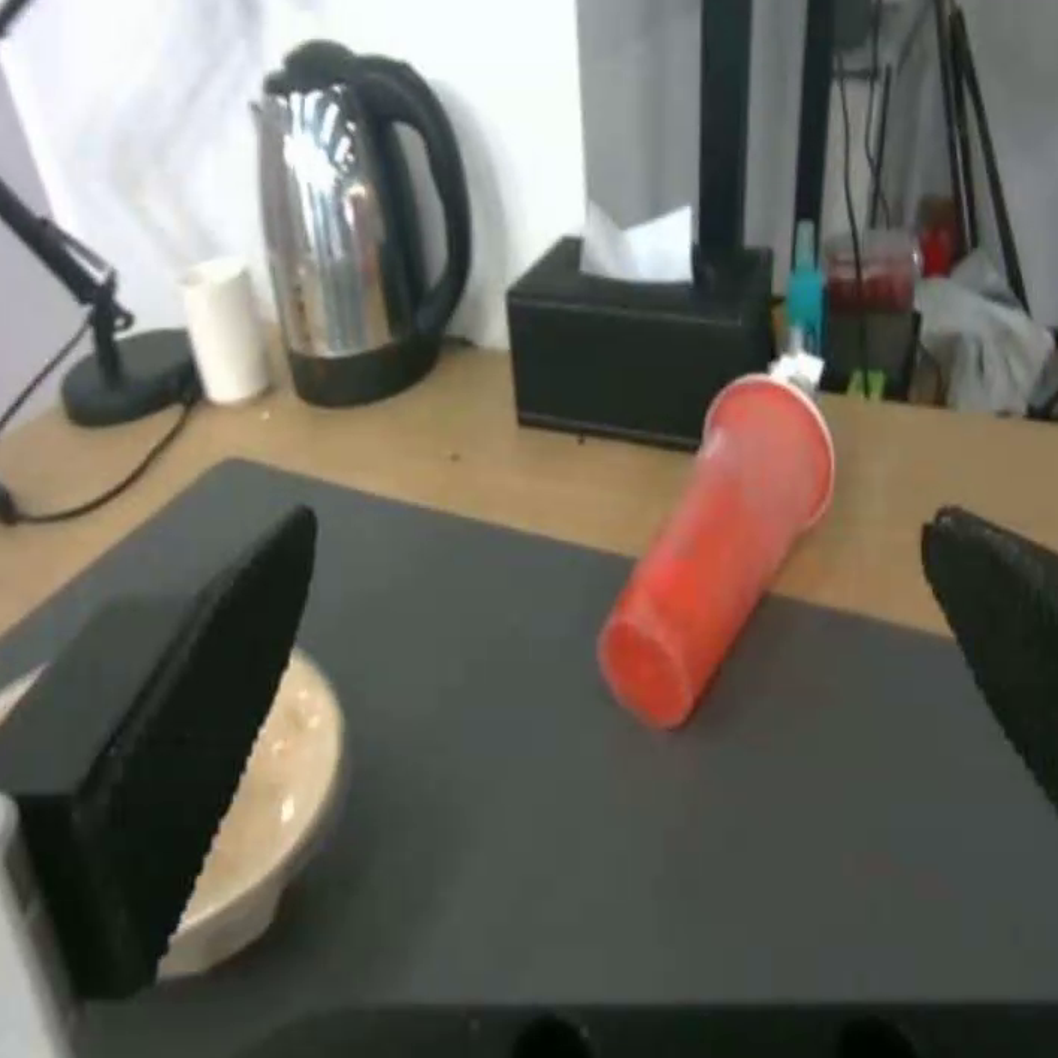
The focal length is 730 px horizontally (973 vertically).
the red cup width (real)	6.8 cm
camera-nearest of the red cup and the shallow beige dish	the shallow beige dish
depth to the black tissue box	58.8 cm
